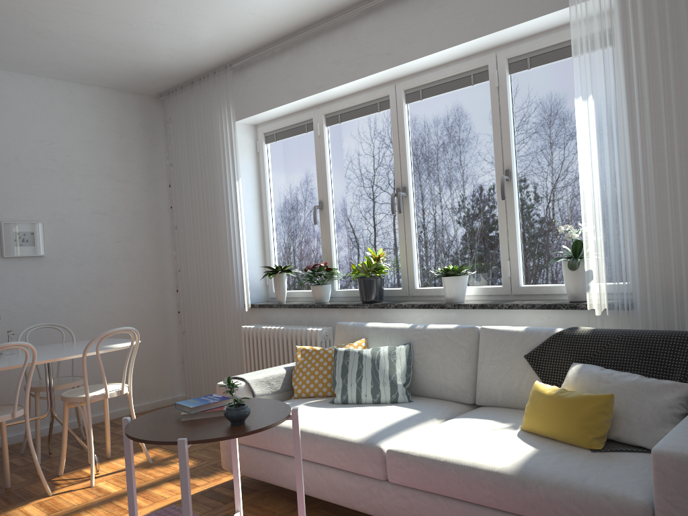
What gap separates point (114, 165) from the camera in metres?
5.30

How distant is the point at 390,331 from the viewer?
11.5ft

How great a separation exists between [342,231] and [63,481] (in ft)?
8.18

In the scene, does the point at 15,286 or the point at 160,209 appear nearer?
the point at 15,286

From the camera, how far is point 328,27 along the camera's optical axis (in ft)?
13.6

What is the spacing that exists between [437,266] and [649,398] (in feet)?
6.02

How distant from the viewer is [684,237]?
2679 mm

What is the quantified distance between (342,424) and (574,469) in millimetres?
1123

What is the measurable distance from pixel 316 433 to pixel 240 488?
433 mm

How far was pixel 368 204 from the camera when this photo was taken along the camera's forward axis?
4335 millimetres

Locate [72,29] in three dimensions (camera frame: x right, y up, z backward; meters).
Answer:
(-1.82, 1.60, -3.99)

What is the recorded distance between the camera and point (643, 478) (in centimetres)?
198

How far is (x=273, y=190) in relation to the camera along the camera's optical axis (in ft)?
16.5

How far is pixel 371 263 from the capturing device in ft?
13.4

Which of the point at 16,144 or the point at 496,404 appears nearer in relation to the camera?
the point at 496,404

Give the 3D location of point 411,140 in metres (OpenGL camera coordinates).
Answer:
(0.46, 0.87, -4.05)

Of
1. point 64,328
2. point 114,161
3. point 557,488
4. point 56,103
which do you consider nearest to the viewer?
point 557,488

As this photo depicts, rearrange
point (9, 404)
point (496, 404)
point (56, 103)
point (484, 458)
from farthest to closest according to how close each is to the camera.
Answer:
point (56, 103)
point (9, 404)
point (496, 404)
point (484, 458)

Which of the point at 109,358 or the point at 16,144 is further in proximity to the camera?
the point at 109,358

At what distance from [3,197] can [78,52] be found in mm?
1273

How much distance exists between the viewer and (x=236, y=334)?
195 inches

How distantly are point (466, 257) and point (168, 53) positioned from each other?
9.00 ft

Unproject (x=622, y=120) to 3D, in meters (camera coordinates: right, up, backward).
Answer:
(1.31, 0.70, -2.81)
